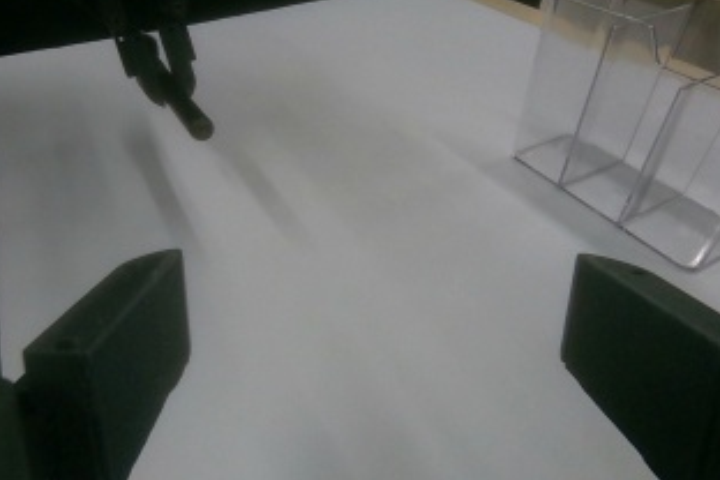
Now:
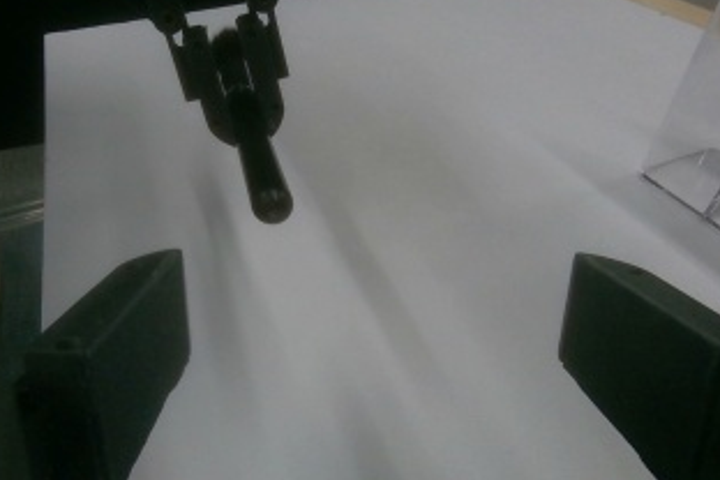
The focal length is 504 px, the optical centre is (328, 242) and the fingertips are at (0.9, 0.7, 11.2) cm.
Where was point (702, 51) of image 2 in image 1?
[544, 48]
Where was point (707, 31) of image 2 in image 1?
[544, 30]
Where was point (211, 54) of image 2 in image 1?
[144, 45]
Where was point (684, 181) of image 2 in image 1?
[547, 161]
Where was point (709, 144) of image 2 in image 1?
[564, 129]
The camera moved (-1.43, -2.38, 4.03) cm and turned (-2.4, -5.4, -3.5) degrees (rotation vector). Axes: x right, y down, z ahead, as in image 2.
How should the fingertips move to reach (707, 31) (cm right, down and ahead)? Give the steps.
Match in image 1: (544, 30)
Lens distortion: small
Without the rotation = (544, 30) rotated by (2.4, 5.4, 3.5) degrees = (622, 10)
Shift in x = 622 - 707 = -85 px
Pixels from centre = 622 - 328 = 294 px
Depth = (focal length * move right - pixels from centre * move ahead) / shift = (504 * (-1.43) - 294 * 4.03) / (-85) = (-720.72 - 1184.82) / (-85) = -1905.54 / (-85) = 22.4 cm
Right of the camera: about 17.0 cm
Down from the camera: about -9.5 cm
Offset = (right, down, depth) - fingertips = (17.0, -9.5, 22.4) - (0.9, 0.7, 11.2) = (16.1, -10.2, 11.2) cm
Between the fingers? no
